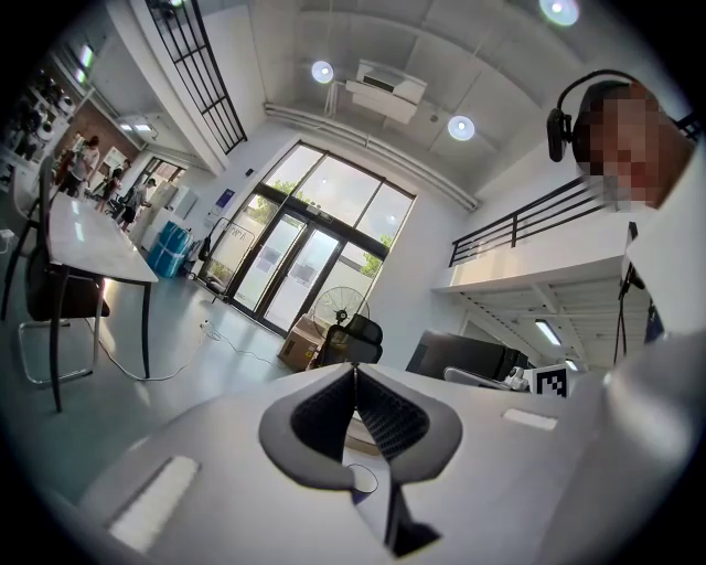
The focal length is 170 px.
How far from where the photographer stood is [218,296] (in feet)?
9.240

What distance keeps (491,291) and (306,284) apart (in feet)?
11.690

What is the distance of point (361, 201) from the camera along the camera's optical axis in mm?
3670

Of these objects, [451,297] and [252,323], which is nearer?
[252,323]

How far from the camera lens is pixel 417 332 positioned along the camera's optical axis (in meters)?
3.172

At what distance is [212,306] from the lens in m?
2.434

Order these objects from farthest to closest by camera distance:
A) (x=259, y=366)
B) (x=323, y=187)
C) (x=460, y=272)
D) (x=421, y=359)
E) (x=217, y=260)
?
(x=323, y=187) > (x=217, y=260) > (x=460, y=272) > (x=259, y=366) > (x=421, y=359)

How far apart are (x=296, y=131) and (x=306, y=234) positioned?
304.0 centimetres

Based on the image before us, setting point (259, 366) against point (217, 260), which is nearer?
point (259, 366)

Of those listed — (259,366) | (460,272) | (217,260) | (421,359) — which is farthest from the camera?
(217,260)

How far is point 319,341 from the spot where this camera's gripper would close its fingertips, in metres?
2.667

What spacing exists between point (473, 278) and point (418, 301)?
4.078ft

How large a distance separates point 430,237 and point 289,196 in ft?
10.965

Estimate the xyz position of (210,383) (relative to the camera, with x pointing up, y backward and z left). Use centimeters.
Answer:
(-85.5, -99.7, 117.8)

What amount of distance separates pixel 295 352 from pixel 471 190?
17.599 feet

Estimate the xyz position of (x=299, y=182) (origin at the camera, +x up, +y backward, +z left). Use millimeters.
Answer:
(2363, -3543, 1250)

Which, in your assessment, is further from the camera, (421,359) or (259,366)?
(259,366)

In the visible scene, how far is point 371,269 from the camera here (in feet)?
11.432

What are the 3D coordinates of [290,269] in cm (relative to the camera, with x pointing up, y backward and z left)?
(23.2, -330.3, 125.9)

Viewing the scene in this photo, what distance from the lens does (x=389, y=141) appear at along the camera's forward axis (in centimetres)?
344.4

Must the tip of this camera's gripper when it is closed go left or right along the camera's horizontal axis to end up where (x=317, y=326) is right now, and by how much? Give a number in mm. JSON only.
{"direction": "left", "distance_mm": 616}

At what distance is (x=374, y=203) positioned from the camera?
12.100 feet

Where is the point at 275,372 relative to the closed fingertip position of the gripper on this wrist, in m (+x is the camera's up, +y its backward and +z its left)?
(-1.088, -1.700, 0.960)

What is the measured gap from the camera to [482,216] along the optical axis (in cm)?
296.8

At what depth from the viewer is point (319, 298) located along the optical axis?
2.915m

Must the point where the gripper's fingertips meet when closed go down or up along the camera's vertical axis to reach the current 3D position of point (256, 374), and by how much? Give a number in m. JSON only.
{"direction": "down", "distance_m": 0.983}

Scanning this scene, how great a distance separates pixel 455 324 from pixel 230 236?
17.723ft
